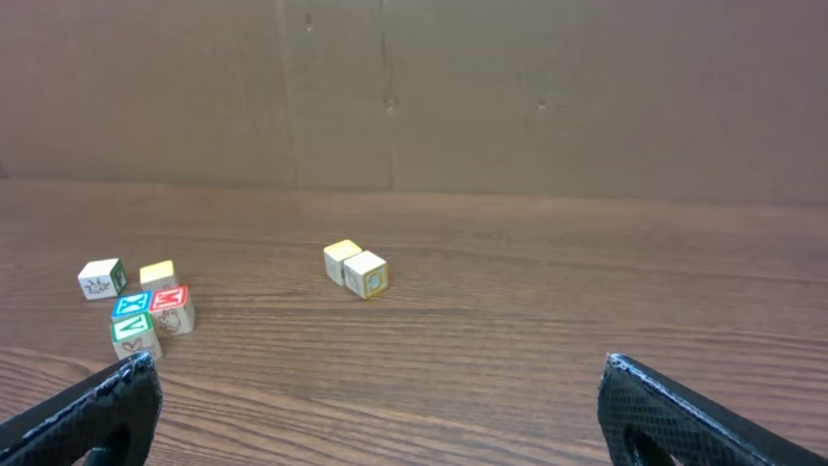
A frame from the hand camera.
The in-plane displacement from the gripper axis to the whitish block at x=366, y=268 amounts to 1.1 cm left and 15.1 cm down.
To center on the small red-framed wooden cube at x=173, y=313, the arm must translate left.
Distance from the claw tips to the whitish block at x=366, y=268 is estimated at 32.5 cm.
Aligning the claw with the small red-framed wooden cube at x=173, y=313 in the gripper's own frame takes 17.7 cm left and 17.1 cm down.
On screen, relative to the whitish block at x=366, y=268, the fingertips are lower.
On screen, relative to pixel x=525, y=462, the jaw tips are higher.
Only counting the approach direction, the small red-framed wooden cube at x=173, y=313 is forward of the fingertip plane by 24.6 cm.
